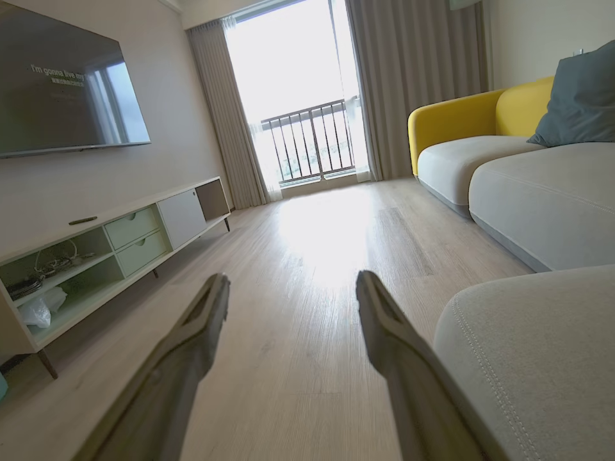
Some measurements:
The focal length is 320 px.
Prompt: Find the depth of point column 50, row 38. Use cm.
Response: Approx. 148.5 cm

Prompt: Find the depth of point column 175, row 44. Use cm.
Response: Approx. 280.8 cm

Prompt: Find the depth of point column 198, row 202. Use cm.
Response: Approx. 212.5 cm

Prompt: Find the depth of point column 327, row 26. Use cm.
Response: Approx. 307.5 cm

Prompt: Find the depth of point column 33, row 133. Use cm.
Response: Approx. 132.3 cm

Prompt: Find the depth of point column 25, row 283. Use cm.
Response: Approx. 113.1 cm

